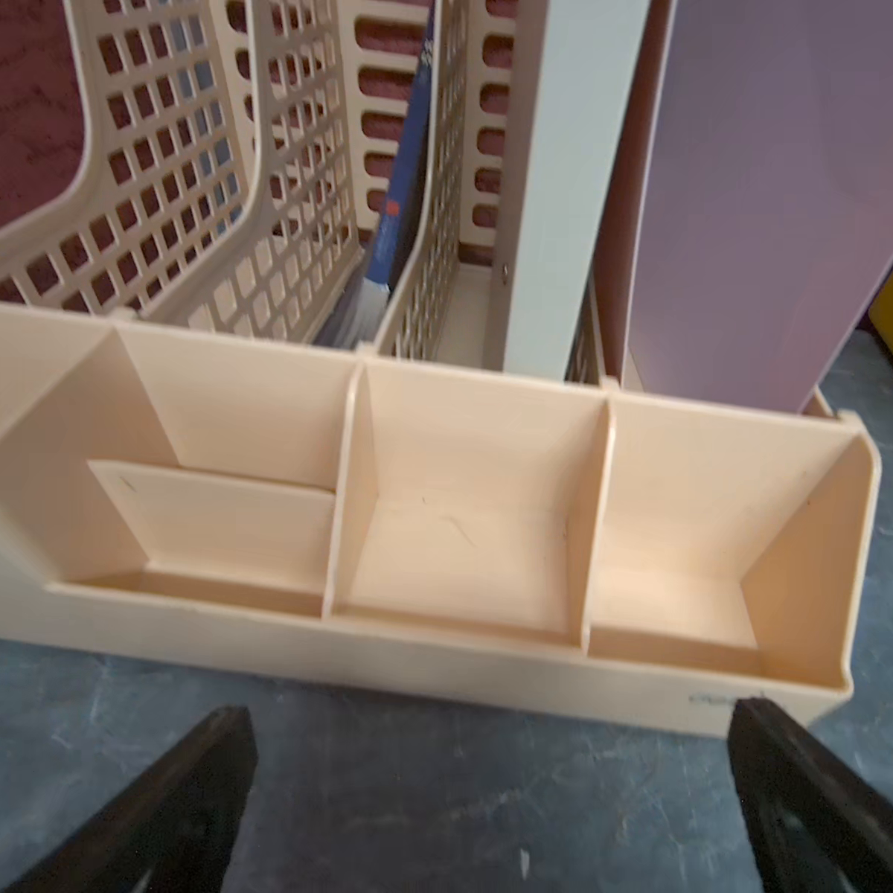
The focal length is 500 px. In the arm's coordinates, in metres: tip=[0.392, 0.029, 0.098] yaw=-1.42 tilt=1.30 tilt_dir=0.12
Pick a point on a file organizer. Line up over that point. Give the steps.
File organizer: at (108, 485)
Where the gripper would land: (460, 842)
Gap right in the picture ≈ -0.118 m
Gap up in the picture ≈ 0.073 m
Picture right, in the arm's axes = (cos(yaw), sin(yaw)) = (cos(-1.42), sin(-1.42)) = (0.150, -0.989)
Picture up, in the arm's axes = (-sin(yaw), cos(yaw)) = (0.989, 0.150)
Move = gap right * picture right + gap up * picture up = -0.118 * (0.150, -0.989) + 0.073 * (0.989, 0.150) = (0.054, 0.128) m
New position = tip + move = (0.392, 0.029) + (0.054, 0.128) = (0.446, 0.157) m
Distance to move = sqrt(0.054^2 + 0.128^2) = 0.139 m
Lined up before the move (within 0.02 m)? 0.139 >= 0.02, so no
